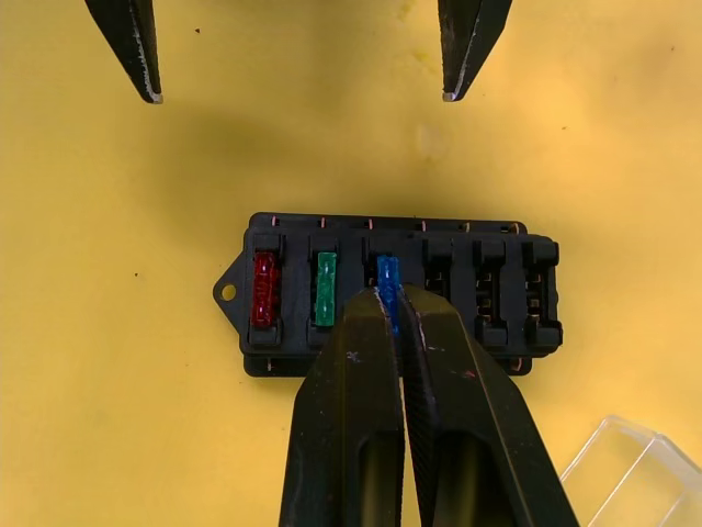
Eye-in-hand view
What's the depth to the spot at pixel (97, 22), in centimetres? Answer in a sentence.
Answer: The camera is separated from the spot at pixel (97, 22) by 8.7 centimetres.
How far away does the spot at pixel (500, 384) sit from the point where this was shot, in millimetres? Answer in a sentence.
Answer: From where the picture was taken, the spot at pixel (500, 384) is about 66 millimetres away.
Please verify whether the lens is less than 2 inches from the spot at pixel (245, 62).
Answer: nope
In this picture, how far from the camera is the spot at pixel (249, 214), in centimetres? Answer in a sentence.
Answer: The estimated depth of the spot at pixel (249, 214) from the camera is 14.3 centimetres.
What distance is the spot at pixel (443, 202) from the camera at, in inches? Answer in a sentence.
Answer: The range from the camera to the spot at pixel (443, 202) is 6.0 inches.
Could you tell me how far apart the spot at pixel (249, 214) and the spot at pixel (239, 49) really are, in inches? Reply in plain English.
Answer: Straight-line distance, the spot at pixel (249, 214) to the spot at pixel (239, 49): 2.4 inches.
